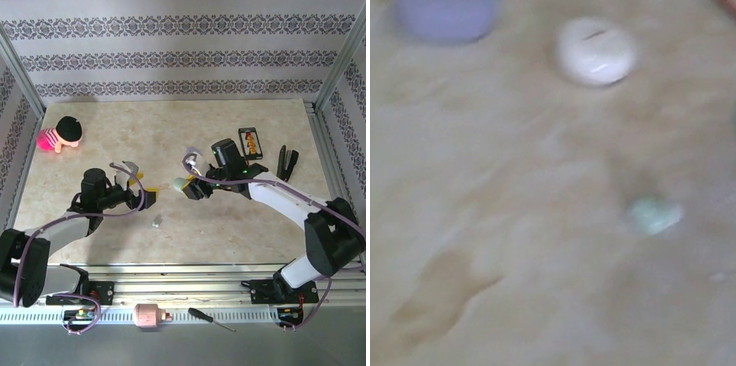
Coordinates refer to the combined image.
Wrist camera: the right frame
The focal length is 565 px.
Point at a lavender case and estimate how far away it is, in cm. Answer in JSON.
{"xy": [446, 6], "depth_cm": 31.1}
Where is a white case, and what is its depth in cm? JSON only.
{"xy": [598, 52], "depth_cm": 33.2}
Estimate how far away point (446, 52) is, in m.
0.323
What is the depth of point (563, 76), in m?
0.338
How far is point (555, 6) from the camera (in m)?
0.385
